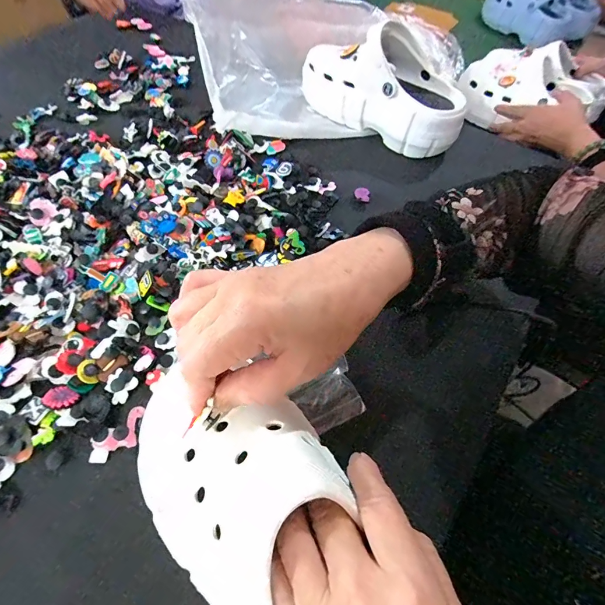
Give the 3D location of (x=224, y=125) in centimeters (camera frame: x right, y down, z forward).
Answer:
(-11.0, -25.0, 49.9)

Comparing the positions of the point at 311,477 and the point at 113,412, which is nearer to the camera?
the point at 311,477

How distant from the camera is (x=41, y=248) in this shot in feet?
1.16

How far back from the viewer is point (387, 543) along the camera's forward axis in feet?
0.50

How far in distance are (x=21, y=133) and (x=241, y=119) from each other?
1.005ft

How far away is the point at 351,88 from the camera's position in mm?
501

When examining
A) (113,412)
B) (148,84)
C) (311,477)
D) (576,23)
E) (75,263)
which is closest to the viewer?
(311,477)

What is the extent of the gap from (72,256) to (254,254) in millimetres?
189

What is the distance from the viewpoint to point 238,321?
0.543ft

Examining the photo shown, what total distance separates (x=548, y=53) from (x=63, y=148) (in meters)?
0.85

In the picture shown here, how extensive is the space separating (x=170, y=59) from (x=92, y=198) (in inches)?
15.04

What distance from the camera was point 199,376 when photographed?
0.18m

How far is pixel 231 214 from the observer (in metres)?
0.39

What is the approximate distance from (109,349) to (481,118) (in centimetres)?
81.4

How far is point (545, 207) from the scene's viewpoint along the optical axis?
26.5 cm

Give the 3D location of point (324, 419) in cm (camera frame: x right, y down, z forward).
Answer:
(1.9, 9.9, 29.8)

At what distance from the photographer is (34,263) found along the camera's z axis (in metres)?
0.34

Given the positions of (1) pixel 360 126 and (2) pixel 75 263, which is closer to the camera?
(2) pixel 75 263

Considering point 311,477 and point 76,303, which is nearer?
point 311,477

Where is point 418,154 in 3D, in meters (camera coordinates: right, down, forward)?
(0.163, -0.207, 0.497)

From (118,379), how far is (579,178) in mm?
395

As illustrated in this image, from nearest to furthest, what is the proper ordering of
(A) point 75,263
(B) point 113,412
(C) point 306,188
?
1. (B) point 113,412
2. (A) point 75,263
3. (C) point 306,188

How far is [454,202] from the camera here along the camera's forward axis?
251mm
